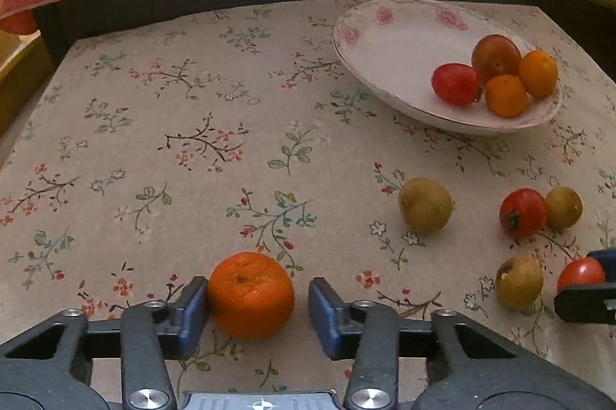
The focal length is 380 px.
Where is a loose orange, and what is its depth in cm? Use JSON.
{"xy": [251, 294], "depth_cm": 13.4}
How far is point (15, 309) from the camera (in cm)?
16.4
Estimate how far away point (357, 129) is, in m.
0.236
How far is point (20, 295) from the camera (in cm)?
17.0
